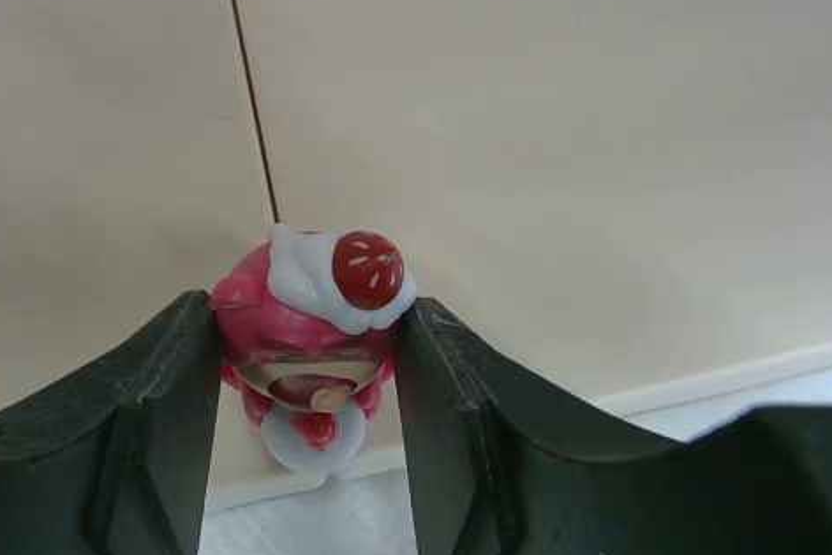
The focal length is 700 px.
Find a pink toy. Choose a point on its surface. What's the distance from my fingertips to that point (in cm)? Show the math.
Where the fingertips would meet: pixel (300, 282), depth ≈ 14.9 cm
Pink toy: pixel (311, 307), depth ≈ 12.4 cm
Forward = object depth - fingertip depth = 12.4 - 14.9 = -2.5 cm
Right of the fingertips ≈ 0.2 cm
Down from the fingertips ≈ 0.1 cm
Total distance = √(forward² + right² + down²) = √((-2.5)² + 0.2² + 0.1²) = 2.5 cm
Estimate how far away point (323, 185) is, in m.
0.217
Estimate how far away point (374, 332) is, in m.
0.127
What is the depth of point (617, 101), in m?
0.222
